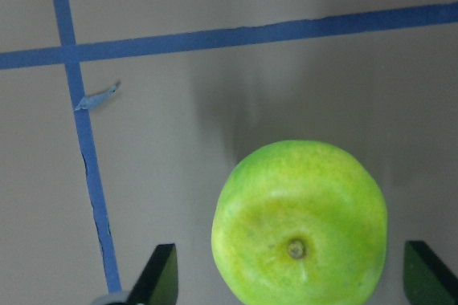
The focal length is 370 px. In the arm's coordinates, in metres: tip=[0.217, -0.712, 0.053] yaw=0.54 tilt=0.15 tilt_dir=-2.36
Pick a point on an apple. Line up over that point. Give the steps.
Apple: pixel (299, 237)
Where the gripper would land: (288, 250)
Gap right in the image ≈ 0.004 m
Gap up in the image ≈ 0.009 m
Image right, in the arm's axes = (cos(yaw), sin(yaw)) = (cos(0.54), sin(0.54)) = (0.858, 0.514)
Image up, in the arm's axes = (-sin(yaw), cos(yaw)) = (-0.514, 0.858)
Move = gap right * image right + gap up * image up = 0.004 * (0.858, 0.514) + 0.009 * (-0.514, 0.858) = (-0.001, 0.010) m
Goal = tip + move = (0.217, -0.712) + (-0.001, 0.010) = (0.216, -0.702) m
Length of the move = sqrt((-0.001)^2 + 0.010^2) = 0.010 m
Lined up already (within 0.02 m)? 0.010 < 0.02, so yes
